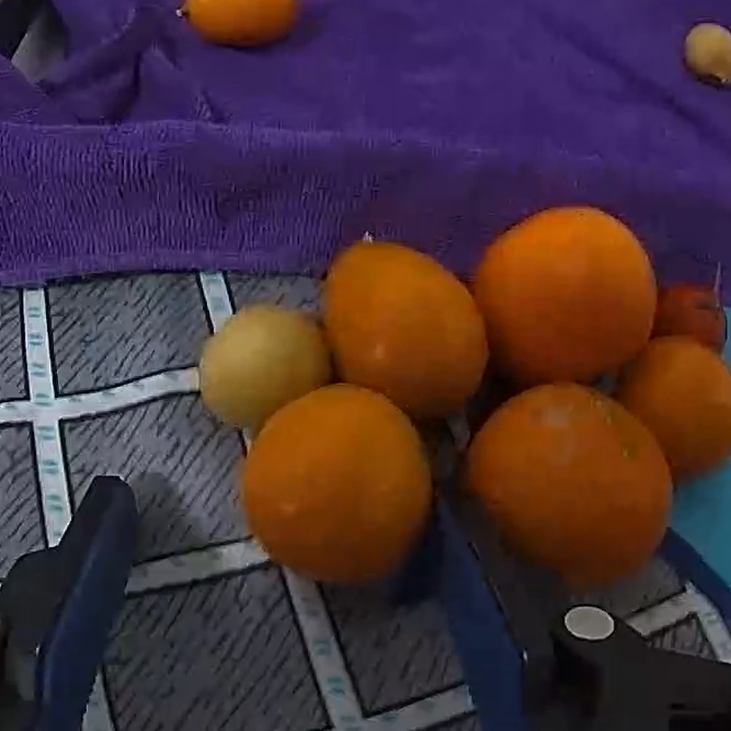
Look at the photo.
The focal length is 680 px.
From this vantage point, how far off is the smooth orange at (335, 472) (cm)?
Somewhere near 10.3 cm.

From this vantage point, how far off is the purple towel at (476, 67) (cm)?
Somewhere near 21.4 cm.

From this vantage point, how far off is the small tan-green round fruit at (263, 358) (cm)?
Somewhere near 12.2 cm.

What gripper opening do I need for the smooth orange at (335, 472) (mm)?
About 31 mm.

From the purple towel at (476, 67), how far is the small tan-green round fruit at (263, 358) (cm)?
Close to 14.9 cm.

